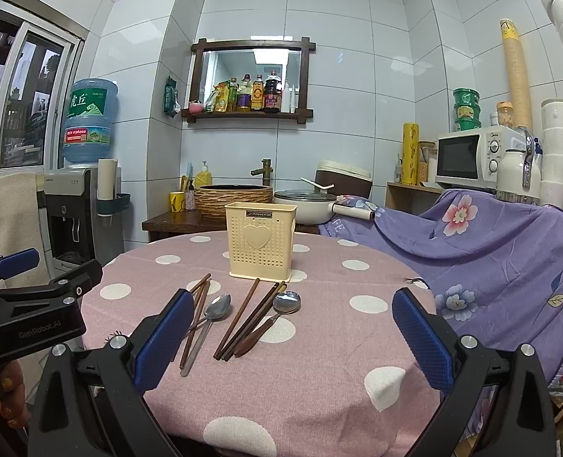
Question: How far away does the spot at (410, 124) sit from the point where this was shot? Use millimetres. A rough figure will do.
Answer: Maybe 1164 millimeters.

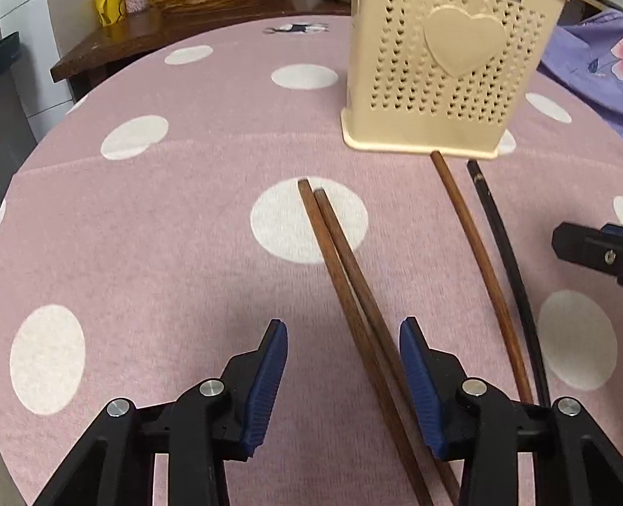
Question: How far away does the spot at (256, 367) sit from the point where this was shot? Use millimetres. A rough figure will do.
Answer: Maybe 89 millimeters.

